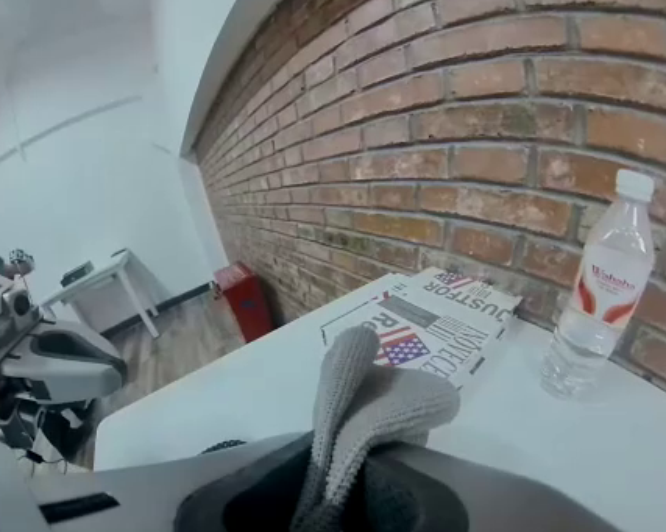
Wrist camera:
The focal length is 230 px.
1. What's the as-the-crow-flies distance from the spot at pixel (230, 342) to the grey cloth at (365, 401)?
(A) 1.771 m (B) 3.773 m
(A) 1.771 m
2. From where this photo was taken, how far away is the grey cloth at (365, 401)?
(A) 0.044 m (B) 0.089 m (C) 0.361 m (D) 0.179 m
(B) 0.089 m
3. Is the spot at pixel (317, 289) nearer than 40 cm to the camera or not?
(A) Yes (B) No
(B) No
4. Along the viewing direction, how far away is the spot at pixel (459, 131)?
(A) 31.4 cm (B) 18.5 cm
(A) 31.4 cm
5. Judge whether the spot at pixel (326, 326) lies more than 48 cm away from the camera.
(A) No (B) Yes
(A) No
